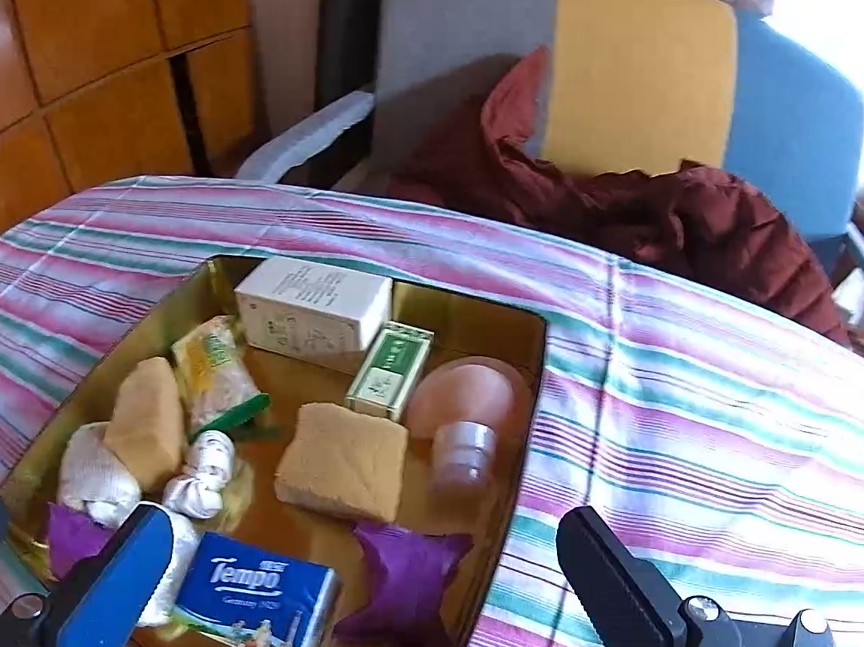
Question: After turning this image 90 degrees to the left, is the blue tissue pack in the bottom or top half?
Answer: Bottom.

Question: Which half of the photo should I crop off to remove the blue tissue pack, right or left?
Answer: Left.

